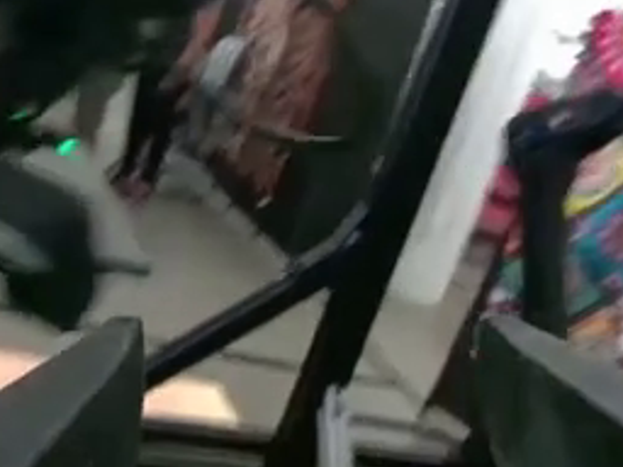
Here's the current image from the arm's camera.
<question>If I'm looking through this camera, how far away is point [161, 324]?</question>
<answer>About 2.989 m.</answer>
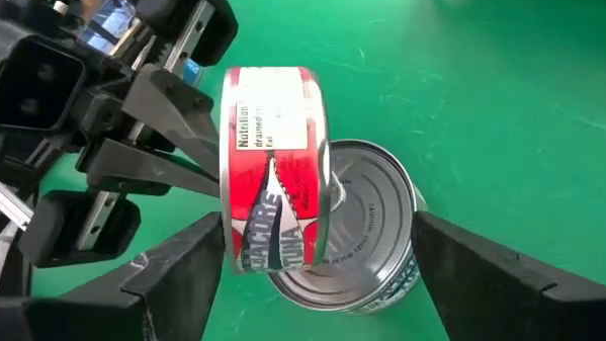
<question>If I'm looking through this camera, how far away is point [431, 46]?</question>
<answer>About 0.215 m.</answer>
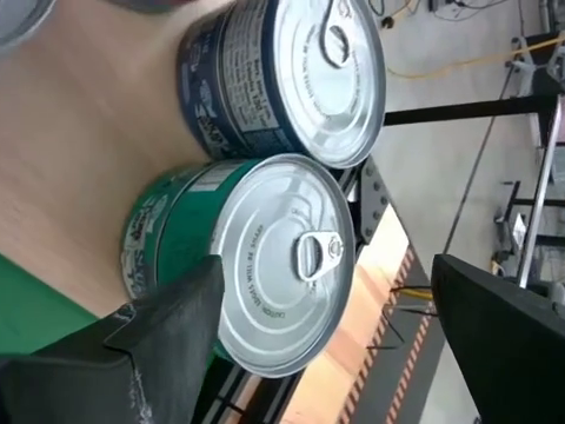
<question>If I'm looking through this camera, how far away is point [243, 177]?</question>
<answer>About 0.133 m.</answer>
